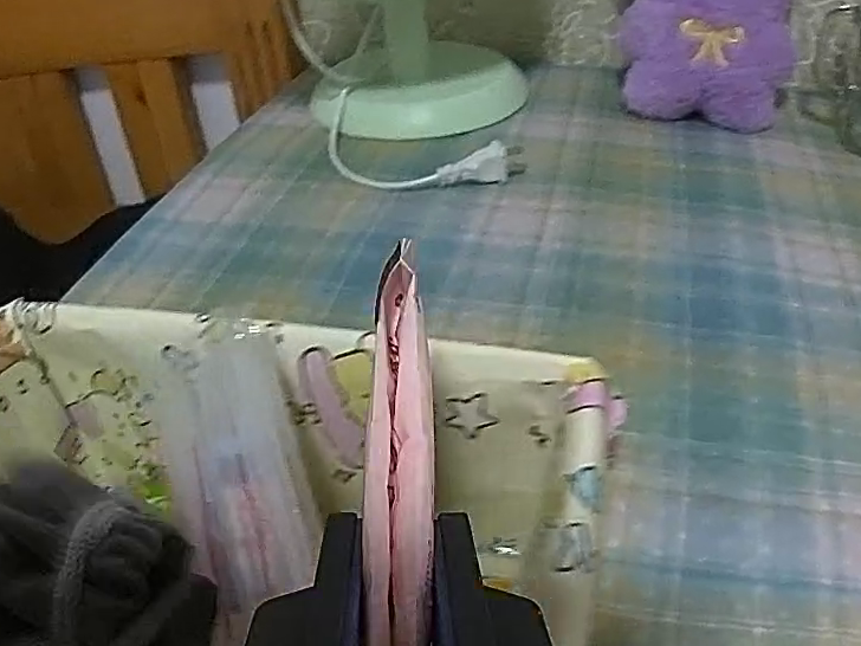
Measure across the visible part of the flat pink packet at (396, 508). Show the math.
Real size ≈ 1.1 cm
Edge pixels: (362, 508), (434, 508)
Size in pixels = 434 - 362 = 72 px
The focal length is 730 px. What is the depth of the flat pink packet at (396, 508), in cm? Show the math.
Distance = focal length * real size / size in pixels = 730 * 1.1 / 72 = 11.2 cm
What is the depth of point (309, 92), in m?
0.589
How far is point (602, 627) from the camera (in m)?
0.221
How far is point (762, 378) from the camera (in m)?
0.295
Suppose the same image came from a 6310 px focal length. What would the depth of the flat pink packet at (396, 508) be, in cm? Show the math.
Distance = focal length * real size / size in pixels = 6310 * 1.1 / 72 = 96.4 cm
